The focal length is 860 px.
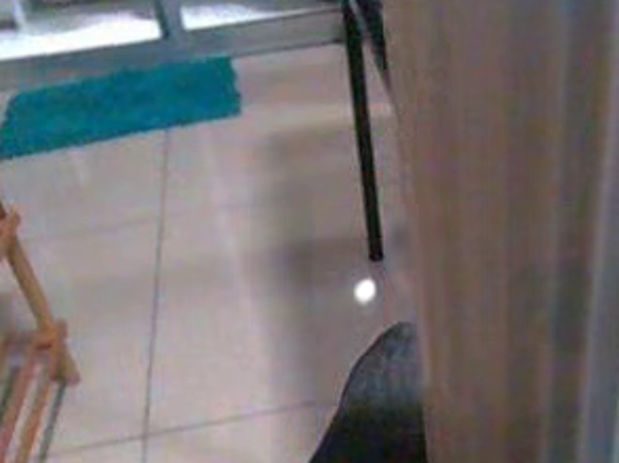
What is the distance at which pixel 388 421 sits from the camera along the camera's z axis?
0.070 m

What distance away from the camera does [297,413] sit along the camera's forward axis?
108.3cm

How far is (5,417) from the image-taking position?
112.8 centimetres

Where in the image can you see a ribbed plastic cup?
(611,222)

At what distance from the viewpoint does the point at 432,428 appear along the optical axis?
6.1cm

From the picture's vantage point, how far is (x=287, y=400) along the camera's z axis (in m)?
1.104

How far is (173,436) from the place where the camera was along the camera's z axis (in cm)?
108.5

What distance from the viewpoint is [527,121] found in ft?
0.171

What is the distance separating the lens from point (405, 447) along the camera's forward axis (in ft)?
0.222
